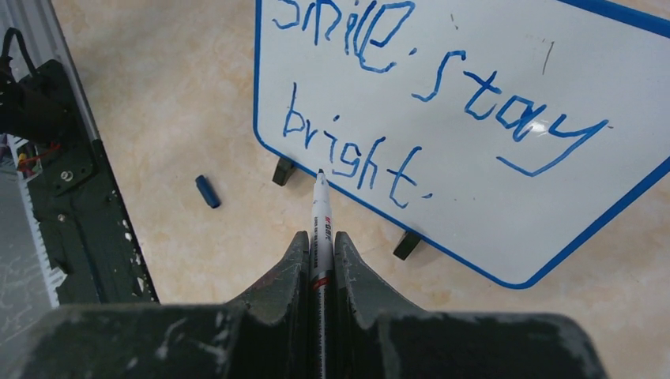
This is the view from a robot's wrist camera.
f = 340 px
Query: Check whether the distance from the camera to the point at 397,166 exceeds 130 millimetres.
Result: Yep.
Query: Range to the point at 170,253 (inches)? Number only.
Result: 15.7
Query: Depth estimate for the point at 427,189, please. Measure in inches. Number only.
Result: 11.2
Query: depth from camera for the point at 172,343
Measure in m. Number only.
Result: 0.031
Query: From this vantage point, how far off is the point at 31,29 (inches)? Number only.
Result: 20.2
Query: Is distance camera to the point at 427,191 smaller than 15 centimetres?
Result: Nope.
